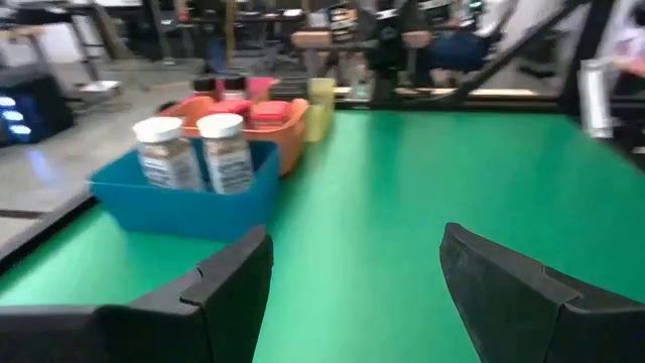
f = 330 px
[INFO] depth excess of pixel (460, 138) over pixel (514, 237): 9 in
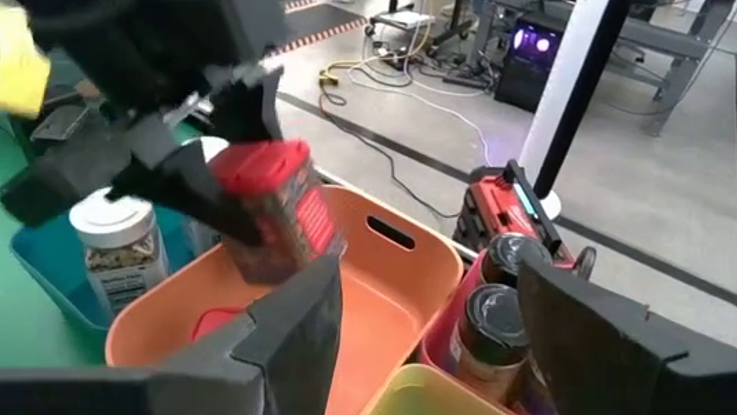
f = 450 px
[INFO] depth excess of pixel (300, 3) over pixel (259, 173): 134 in
